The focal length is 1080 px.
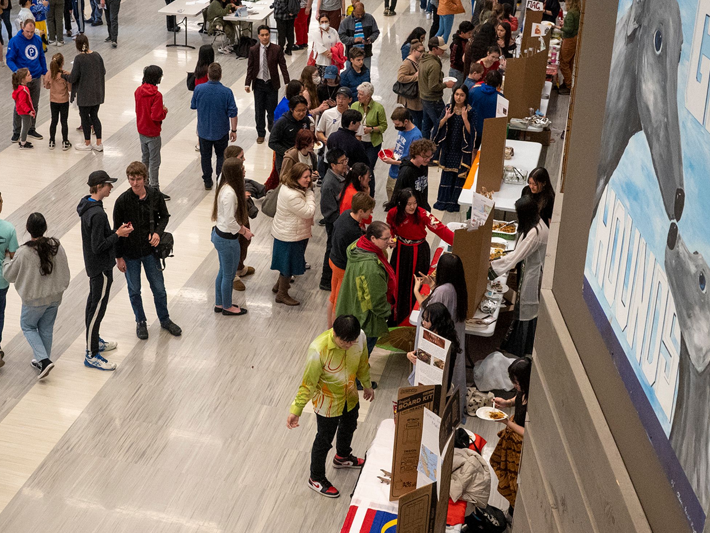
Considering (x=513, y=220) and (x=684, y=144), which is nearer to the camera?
(x=684, y=144)

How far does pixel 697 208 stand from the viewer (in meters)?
2.60

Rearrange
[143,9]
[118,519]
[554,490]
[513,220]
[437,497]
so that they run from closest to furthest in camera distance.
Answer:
[554,490] < [437,497] < [118,519] < [513,220] < [143,9]

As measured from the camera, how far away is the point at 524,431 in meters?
5.91

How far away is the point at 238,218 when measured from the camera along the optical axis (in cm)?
895

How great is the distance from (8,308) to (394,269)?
11.5 feet

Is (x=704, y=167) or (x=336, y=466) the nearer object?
(x=704, y=167)

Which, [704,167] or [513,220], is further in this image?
[513,220]

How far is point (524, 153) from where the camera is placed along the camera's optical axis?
11007 mm

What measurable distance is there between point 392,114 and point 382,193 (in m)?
1.46

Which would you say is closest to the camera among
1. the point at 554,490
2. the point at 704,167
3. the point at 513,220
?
the point at 704,167

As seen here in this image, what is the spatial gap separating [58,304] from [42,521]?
6.73 ft

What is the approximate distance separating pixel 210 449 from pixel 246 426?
1.29 ft

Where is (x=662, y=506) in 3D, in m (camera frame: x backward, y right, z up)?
(-2.95, 0.79, -0.62)

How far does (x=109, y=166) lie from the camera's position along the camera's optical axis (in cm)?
1236

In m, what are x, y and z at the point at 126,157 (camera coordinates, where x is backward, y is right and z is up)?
(-12.66, -2.74, 1.29)

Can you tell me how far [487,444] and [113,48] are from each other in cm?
1148

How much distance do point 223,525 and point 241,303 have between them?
9.63 ft

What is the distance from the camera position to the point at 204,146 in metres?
11.6

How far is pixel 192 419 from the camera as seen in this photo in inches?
318

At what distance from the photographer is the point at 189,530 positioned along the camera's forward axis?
23.0 ft

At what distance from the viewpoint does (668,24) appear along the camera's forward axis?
9.18 ft

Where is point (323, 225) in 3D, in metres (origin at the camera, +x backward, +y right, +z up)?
(-10.63, -0.31, 0.41)
